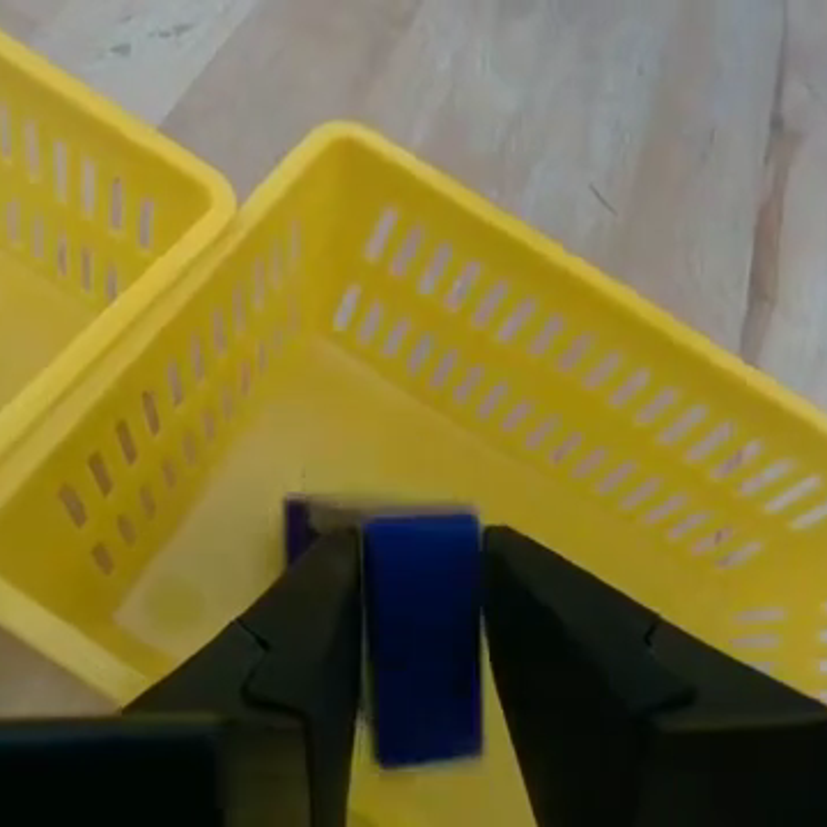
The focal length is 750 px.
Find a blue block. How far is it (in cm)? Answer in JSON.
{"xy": [421, 550], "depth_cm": 9.3}
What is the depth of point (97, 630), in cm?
15.2
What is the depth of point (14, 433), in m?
0.11
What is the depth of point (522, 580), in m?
0.09
